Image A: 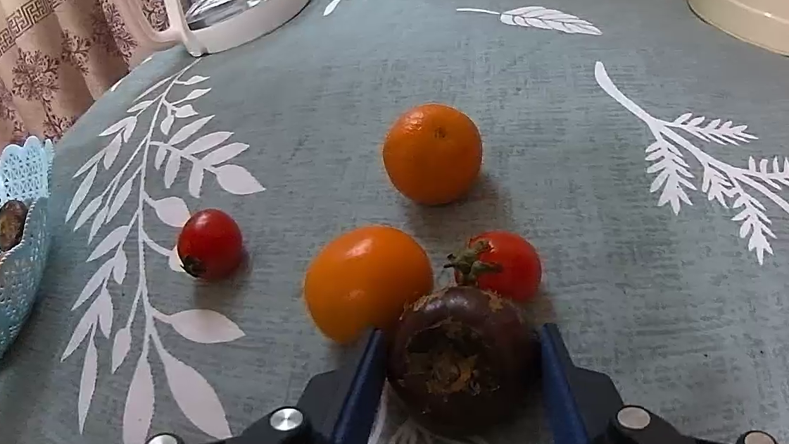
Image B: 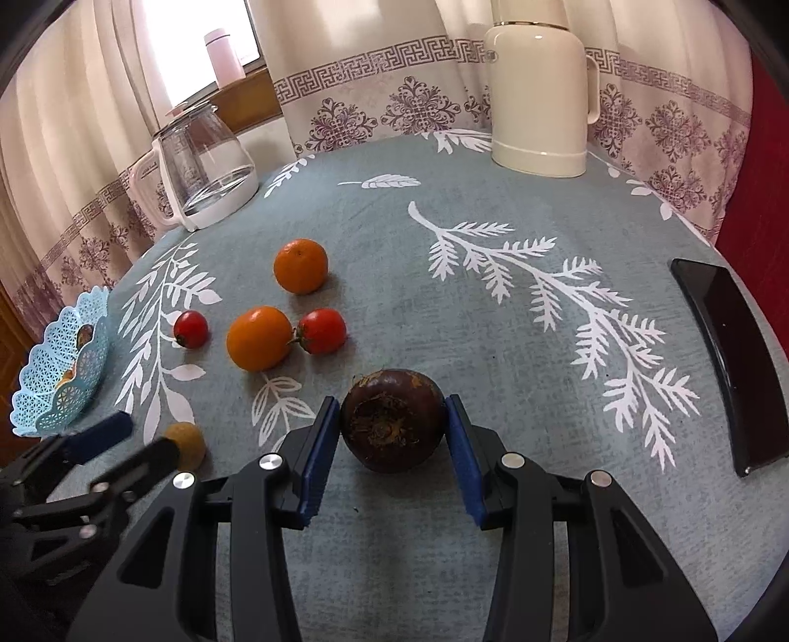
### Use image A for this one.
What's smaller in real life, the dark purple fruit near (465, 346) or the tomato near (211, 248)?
The tomato.

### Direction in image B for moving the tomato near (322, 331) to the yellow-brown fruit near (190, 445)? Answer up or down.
Down.

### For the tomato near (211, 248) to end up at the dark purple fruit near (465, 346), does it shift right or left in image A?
Right.

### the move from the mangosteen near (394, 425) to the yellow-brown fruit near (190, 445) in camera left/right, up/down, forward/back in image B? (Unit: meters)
Left 0.110 metres / down 0.028 metres / forward 0.022 metres.

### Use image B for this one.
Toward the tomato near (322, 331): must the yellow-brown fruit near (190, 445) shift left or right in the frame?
Right.

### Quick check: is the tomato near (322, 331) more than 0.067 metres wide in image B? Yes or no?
No.

